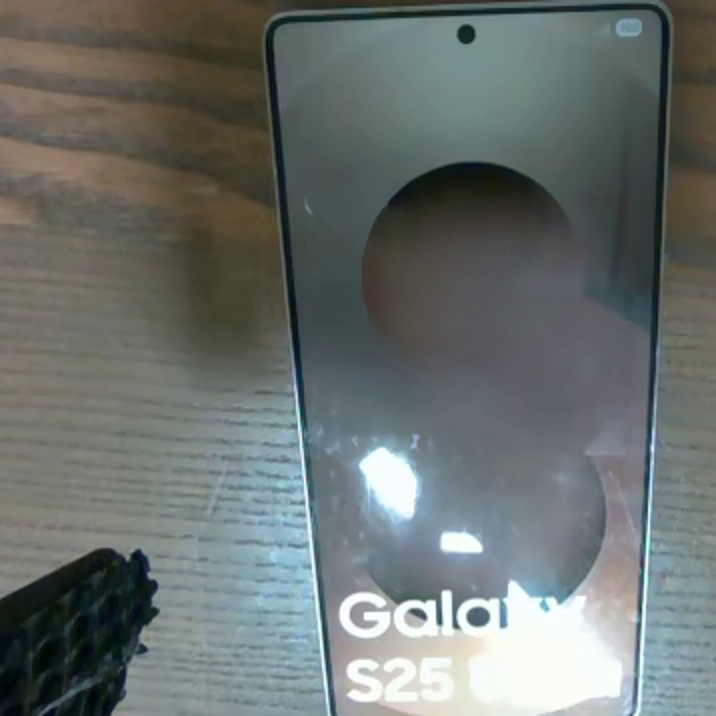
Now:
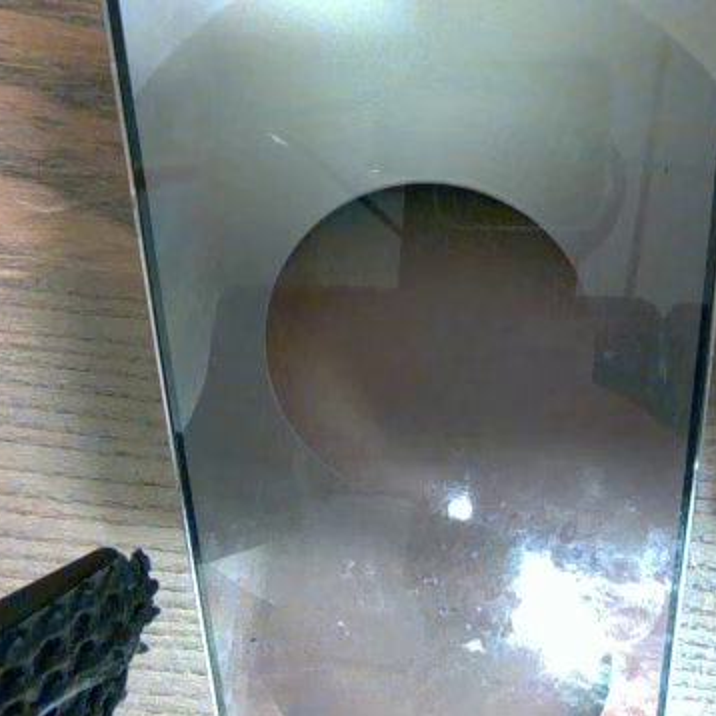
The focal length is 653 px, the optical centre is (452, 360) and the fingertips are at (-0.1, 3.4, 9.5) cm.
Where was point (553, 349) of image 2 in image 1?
[556, 273]
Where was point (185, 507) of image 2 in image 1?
[296, 402]
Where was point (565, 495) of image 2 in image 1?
[565, 381]
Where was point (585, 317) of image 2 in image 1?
[576, 252]
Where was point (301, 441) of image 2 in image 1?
[381, 348]
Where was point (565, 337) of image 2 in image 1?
[564, 265]
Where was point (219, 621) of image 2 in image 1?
[318, 489]
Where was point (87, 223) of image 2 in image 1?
[230, 200]
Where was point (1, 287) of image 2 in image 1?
[167, 248]
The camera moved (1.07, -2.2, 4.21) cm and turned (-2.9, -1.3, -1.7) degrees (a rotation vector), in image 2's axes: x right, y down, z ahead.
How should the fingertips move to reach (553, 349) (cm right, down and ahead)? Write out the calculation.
Match in image 1: (556, 273)
Lens distortion: small
With the camera's turn undone = (556, 273) rotated by (2.9, 1.3, 1.7) degrees = (575, 242)
Disparity in y = 242 - 349 = -107 px
Pixels from centre = 242 - 360 = -118 px
Depth = (focal length × move down - pixels from centre × move ahead) / disparity = (653 × (-2.2) - (-118) × 4.21) / (-107) = (-1436.6 - (-496.78)) / (-107) = -939.82 / (-107) = 8.8 cm
Right of the camera = (x - centre x) × depth / focal length = (553 - 452) × 8.8 / 653 = 1.4 cm
Down from the camera = (y - centre y) × depth / focal length = (349 - 360) × 8.8 / 653 = -0.1 cm
Offset = (right, down, depth) - fingertips = (1.4, -0.1, 8.8) - (-0.1, 3.4, 9.5) = (1.5, -3.5, -0.7) cm
Between the fingers? no
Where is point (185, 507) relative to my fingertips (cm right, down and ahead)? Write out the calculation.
Match in image 1: (296, 402)
Lens distortion: small
With the camera's turn undone = (296, 402) rotated by (2.9, 1.3, 1.7) degrees = (311, 364)
Disparity in y = 364 - 507 = -143 px
Pixels from centre = 364 - 360 = 4 px
Depth = (focal length × move down - pixels from centre × move ahead) / disparity = (653 × (-2.2) - 4 × 4.21) / (-143) = (-1436.6 - 16.84) / (-143) = -1453.44 / (-143) = 10.2 cm
Right of the camera = (x - centre x) × depth / focal length = (185 - 452) × 10.2 / 653 = -4.2 cm
Down from the camera = (y - centre y) × depth / focal length = (507 - 360) × 10.2 / 653 = 2.3 cm
Offset = (right, down, depth) - fingertips = (-4.2, 2.3, 10.2) - (-0.1, 3.4, 9.5) = (-4.1, -1.1, 0.7) cm
Between the fingers? maybe
